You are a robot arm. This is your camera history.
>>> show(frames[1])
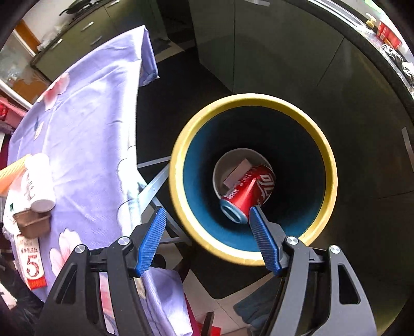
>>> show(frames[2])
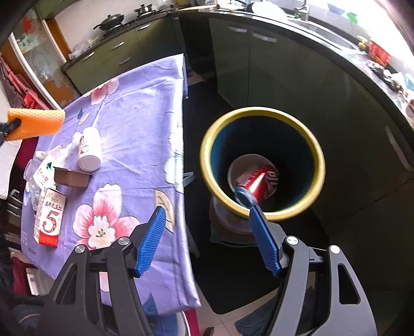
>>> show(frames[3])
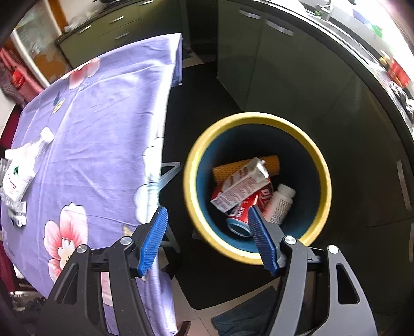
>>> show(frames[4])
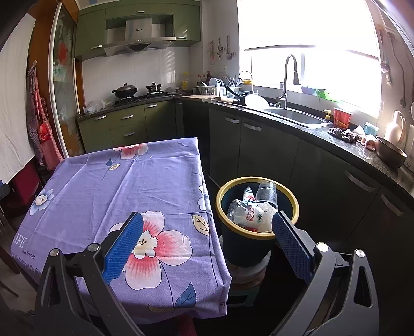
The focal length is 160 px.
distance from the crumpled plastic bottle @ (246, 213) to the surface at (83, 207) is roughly 429 millimetres
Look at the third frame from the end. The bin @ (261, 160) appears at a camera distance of 421 millimetres.
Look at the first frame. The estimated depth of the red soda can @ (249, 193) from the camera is 269 millimetres.
